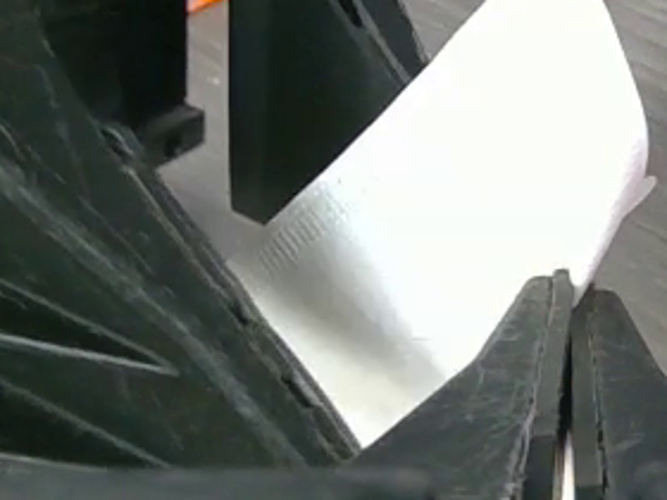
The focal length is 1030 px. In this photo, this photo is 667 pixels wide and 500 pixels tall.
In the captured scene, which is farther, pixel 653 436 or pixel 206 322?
pixel 206 322

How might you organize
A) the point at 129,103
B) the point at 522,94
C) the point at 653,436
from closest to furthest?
1. the point at 653,436
2. the point at 522,94
3. the point at 129,103

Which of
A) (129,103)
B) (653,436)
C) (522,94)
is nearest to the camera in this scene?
(653,436)

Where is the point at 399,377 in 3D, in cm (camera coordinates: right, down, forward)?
(1.1, 2.1, 17.7)

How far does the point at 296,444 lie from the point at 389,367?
29 mm

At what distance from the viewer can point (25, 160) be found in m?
0.142

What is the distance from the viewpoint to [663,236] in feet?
1.356

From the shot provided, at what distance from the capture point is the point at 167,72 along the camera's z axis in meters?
0.210

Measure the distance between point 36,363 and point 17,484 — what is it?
0.443 feet

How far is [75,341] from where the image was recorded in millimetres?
163

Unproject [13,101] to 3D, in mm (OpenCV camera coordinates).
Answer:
(-39, -19, 142)

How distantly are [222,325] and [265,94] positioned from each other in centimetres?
6.7

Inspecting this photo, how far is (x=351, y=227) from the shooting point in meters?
0.173

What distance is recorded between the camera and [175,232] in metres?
0.151

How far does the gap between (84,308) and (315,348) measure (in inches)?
1.73

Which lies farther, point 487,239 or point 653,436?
point 487,239

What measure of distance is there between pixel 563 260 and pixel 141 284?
0.057 meters

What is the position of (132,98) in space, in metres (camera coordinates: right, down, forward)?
(-0.035, -0.028, 0.201)

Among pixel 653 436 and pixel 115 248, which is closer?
pixel 653 436

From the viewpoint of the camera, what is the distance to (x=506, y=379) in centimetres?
10.2

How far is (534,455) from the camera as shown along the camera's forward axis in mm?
84

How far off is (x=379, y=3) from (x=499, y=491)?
13.1 centimetres

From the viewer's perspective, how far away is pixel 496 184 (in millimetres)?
152
